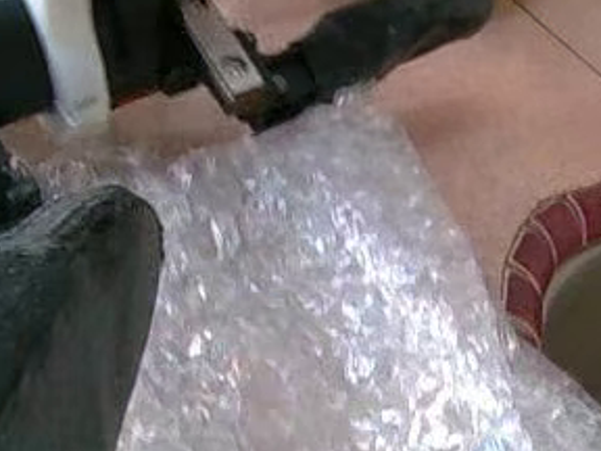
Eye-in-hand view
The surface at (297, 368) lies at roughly 15.1 cm from the camera.
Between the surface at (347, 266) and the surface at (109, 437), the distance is 8.3 cm.
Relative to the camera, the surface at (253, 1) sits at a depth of 31.8 cm.
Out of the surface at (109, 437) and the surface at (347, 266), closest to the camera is the surface at (109, 437).
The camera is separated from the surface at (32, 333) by 7.0 cm.
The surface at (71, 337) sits 7.6 cm from the camera.
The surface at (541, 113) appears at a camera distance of 29.7 cm.
